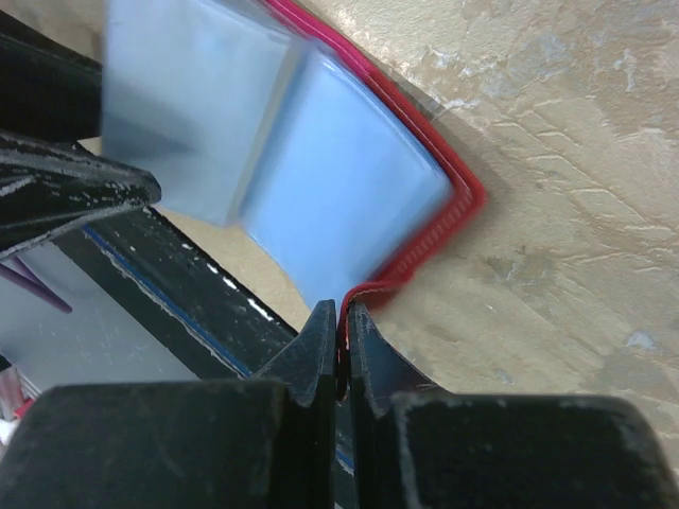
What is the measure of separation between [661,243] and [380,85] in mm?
98

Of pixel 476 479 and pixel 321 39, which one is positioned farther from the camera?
pixel 321 39

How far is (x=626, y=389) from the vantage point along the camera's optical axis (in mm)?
150

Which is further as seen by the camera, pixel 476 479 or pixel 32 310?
pixel 32 310

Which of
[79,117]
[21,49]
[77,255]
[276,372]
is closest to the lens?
[276,372]

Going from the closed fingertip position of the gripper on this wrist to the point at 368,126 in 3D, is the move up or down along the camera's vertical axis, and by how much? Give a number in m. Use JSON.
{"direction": "up", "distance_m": 0.062}

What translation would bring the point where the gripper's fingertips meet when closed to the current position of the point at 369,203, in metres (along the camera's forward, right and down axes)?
(0.000, 0.009, -0.039)

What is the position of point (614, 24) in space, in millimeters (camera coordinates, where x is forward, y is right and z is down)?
(104, 67, -59)

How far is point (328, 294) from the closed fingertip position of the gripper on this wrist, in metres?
0.029

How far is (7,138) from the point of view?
0.121 metres

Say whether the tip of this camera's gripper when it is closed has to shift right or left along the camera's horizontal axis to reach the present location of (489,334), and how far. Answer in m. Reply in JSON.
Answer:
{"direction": "right", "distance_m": 0.059}

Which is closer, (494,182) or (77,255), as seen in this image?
(494,182)

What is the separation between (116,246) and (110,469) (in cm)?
28.5

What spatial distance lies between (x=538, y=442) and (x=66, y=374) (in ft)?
1.902

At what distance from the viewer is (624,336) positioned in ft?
0.461

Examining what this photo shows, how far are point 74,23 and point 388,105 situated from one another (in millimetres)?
174

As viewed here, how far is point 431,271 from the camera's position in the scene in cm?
16.7

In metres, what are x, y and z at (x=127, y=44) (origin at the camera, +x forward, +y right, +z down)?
(0.134, -0.071, -0.070)

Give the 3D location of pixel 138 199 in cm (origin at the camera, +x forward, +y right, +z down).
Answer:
(14.6, -7.4, -2.1)

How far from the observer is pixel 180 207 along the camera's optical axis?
178 millimetres

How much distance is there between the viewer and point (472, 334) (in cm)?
17.2

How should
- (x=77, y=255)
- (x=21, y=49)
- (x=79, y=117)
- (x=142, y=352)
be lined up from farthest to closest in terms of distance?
(x=142, y=352) > (x=77, y=255) > (x=79, y=117) > (x=21, y=49)

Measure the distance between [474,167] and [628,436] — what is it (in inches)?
4.65

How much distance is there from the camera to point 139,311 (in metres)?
0.303

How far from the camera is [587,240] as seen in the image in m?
0.132

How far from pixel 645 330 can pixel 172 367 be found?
11.99 inches

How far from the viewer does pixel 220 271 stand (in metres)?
0.238
